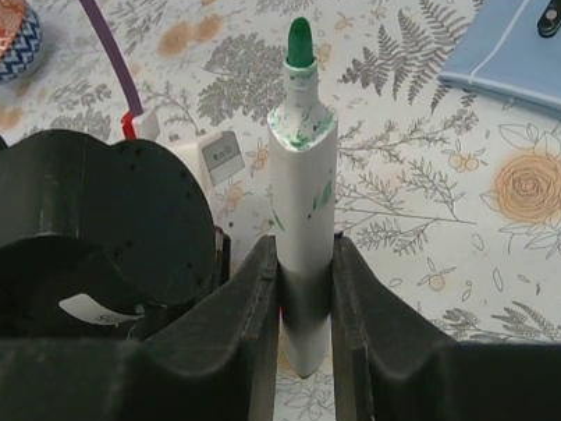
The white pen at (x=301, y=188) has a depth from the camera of 10.0 centimetres.
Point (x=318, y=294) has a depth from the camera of 12.5 centimetres.
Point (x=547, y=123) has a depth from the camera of 31.2 centimetres.
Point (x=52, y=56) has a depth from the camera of 64.3 centimetres.
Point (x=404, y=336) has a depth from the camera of 8.1 centimetres.
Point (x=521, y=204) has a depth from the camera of 30.6 centimetres.
